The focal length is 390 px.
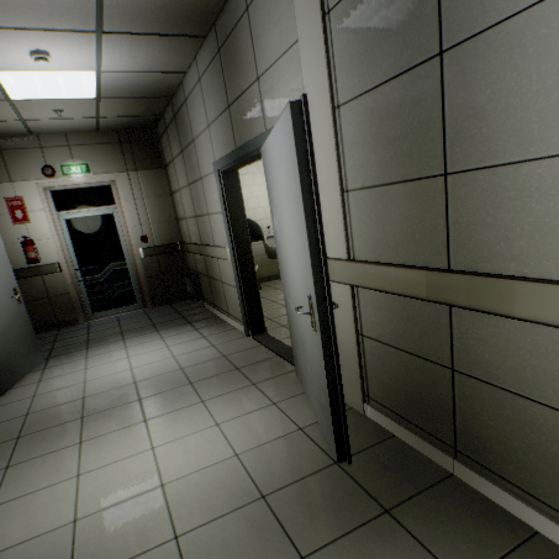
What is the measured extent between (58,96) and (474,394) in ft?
19.4

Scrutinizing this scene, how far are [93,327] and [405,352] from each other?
6369 millimetres

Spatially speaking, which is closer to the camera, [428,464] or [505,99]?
[505,99]

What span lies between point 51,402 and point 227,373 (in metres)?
1.82

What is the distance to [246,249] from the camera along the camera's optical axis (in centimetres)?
501

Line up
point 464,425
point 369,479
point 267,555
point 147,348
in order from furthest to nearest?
point 147,348 > point 369,479 > point 464,425 > point 267,555

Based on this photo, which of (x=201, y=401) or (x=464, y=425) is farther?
(x=201, y=401)

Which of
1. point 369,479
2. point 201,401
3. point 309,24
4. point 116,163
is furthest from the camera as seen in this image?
point 116,163

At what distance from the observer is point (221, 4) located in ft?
12.1

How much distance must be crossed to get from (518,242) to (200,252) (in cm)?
557

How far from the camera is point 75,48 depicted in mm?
4171

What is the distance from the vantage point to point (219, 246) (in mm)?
5536

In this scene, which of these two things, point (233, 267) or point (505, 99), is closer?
point (505, 99)

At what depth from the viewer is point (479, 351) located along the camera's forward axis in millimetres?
1807

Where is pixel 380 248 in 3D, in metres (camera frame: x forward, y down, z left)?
(2.36, -0.17, -0.61)

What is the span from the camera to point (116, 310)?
8.04m

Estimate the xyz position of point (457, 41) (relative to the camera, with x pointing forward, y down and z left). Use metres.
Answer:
(1.66, -0.95, -0.72)

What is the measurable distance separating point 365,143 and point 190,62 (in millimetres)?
3404

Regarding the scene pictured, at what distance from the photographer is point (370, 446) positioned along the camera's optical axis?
8.11 feet

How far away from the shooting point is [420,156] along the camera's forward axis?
6.40 feet

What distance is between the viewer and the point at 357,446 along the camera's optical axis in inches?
98.3

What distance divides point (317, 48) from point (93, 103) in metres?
4.48

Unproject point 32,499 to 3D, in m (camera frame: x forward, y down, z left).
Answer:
(2.54, 1.44, 1.60)
